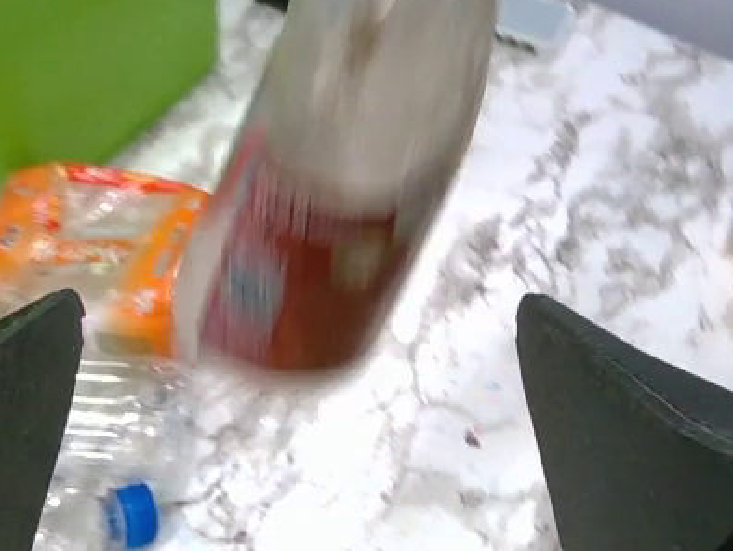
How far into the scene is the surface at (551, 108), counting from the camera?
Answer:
approx. 59.2 centimeters
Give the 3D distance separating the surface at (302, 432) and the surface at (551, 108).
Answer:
approx. 34.1 centimeters
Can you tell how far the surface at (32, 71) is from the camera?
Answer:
approx. 41.3 centimeters
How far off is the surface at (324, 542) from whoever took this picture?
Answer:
approx. 38.0 centimeters
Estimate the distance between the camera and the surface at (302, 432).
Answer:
approx. 41.3 centimeters
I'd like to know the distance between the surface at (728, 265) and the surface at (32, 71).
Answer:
approx. 47.0 centimeters
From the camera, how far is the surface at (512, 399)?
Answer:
approx. 43.8 centimeters
